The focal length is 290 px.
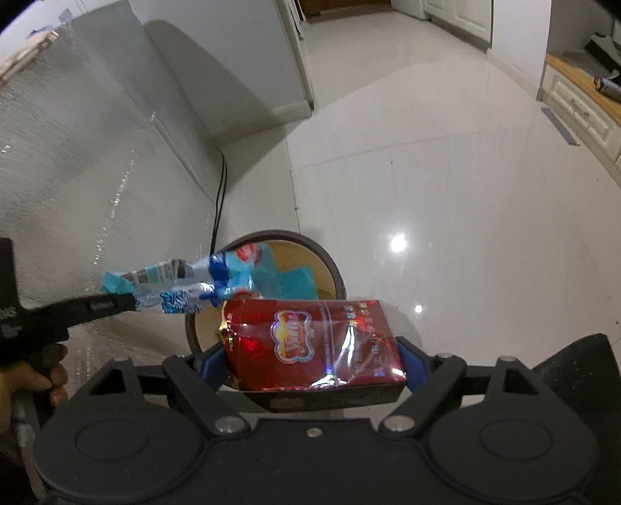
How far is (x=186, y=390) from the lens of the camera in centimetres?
6.9

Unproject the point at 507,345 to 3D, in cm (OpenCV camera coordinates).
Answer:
(41.8, 16.5, 51.8)

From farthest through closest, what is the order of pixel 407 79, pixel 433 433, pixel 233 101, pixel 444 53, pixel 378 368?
1. pixel 444 53
2. pixel 407 79
3. pixel 233 101
4. pixel 378 368
5. pixel 433 433

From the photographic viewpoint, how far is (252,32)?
2.284 feet

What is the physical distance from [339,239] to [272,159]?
16.91 inches

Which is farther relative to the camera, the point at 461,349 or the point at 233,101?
the point at 233,101

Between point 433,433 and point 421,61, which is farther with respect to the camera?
point 421,61

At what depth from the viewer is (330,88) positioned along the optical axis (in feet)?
3.678

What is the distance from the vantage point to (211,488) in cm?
3.6

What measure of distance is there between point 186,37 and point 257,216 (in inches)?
27.02

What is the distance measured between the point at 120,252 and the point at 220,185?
521 mm

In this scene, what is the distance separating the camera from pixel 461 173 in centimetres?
75.3

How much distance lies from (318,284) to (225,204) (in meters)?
0.560

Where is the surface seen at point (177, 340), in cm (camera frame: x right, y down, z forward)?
(-29.5, 14.9, 55.0)

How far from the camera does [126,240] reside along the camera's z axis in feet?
1.483

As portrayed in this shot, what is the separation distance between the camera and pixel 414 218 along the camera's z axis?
717mm

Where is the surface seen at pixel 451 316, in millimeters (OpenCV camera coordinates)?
(297, 103, 583)

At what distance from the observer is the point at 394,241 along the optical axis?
2.302 ft

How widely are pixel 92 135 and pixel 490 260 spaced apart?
0.898 m

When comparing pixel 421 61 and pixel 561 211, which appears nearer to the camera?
pixel 561 211

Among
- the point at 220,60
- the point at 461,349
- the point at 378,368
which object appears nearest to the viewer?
the point at 378,368

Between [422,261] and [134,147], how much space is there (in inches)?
27.99

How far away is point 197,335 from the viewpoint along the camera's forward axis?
41.6 cm
